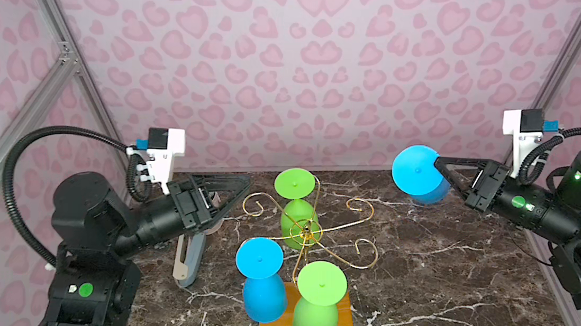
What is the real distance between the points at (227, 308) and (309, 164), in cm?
52.4
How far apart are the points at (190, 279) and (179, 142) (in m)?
0.534
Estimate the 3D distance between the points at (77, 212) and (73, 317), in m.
0.123
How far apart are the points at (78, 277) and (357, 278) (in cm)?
68.1
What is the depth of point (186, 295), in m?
0.965
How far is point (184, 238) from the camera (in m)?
1.041
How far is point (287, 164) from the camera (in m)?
1.232
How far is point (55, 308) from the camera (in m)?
0.424
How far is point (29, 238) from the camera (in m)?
0.432
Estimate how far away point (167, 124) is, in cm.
113.2
